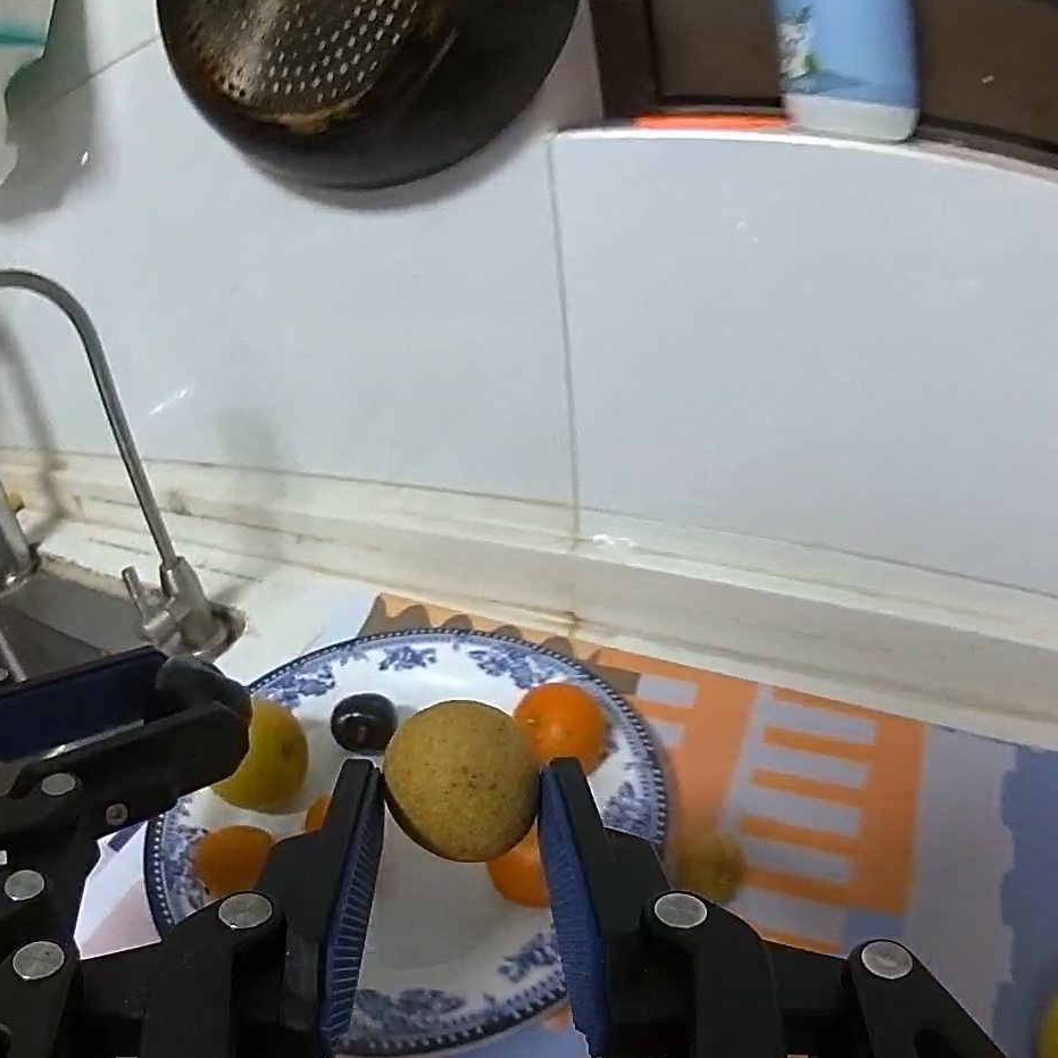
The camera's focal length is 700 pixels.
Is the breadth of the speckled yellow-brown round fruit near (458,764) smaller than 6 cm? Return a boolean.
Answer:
True
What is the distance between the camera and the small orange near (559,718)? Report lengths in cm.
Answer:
27.4 cm.
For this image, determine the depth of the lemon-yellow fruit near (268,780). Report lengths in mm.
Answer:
273 mm.
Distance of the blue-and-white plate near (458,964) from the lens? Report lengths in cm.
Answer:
22.1 cm.
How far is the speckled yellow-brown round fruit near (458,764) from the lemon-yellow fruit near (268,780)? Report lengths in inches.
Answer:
7.4 in.
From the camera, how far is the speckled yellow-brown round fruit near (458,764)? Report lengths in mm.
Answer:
110 mm.
